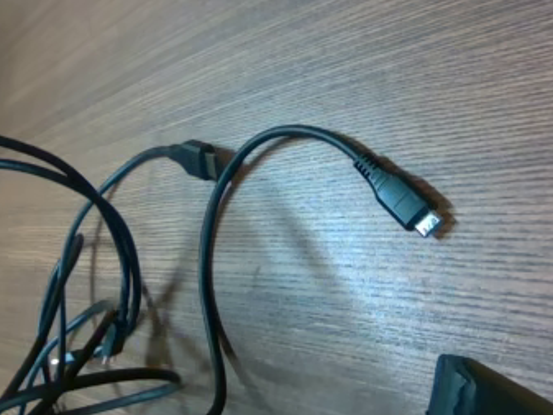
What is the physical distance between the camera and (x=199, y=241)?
30.8cm

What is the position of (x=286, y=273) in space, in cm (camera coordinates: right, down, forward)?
(0.3, 3.1, 26.2)

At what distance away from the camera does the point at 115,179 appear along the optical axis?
14.87 inches

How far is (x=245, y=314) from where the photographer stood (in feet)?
0.902

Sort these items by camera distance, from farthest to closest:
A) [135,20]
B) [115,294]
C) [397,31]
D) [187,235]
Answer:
[135,20] > [115,294] > [187,235] > [397,31]

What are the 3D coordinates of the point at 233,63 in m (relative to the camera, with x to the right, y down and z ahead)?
(-0.026, -0.086, 0.315)

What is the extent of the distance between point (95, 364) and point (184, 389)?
0.310 ft

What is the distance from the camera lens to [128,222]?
1.179 feet

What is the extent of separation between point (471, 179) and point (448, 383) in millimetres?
129

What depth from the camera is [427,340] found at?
0.213 metres

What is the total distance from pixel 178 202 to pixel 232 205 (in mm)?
48

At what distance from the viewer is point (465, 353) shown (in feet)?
0.669

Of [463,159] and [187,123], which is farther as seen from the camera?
[187,123]

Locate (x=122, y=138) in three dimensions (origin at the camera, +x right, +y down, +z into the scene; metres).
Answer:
(-0.115, -0.051, 0.383)

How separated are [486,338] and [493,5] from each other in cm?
12.5

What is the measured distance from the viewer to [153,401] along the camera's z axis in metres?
0.310

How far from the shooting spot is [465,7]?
8.88 inches

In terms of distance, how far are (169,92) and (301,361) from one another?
0.199 meters

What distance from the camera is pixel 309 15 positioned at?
28.1 cm

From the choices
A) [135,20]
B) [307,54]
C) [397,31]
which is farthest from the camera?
[135,20]

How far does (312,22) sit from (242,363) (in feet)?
0.583

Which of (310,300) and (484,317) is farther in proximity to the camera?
(310,300)

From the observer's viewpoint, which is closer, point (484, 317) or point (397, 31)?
point (484, 317)
